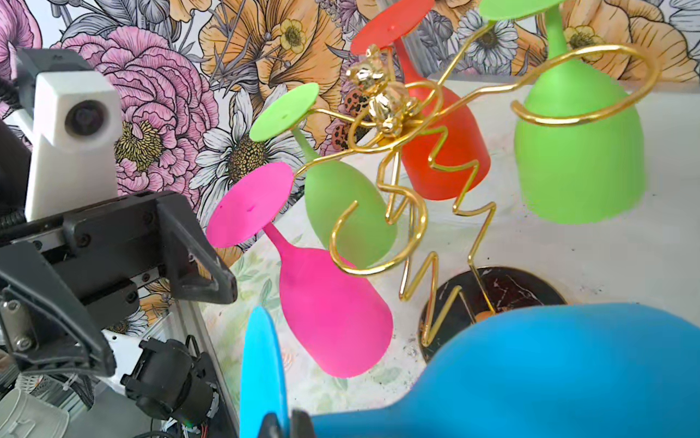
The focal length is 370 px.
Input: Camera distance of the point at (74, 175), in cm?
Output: roughly 17.7 cm
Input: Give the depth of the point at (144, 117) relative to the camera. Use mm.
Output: roughly 633 mm
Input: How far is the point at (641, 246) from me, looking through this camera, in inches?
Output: roughly 17.5 in
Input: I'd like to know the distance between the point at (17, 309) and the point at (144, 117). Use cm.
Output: roughly 58.1 cm
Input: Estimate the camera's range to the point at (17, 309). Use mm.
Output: roughly 148 mm
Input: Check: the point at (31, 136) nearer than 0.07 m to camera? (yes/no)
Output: no
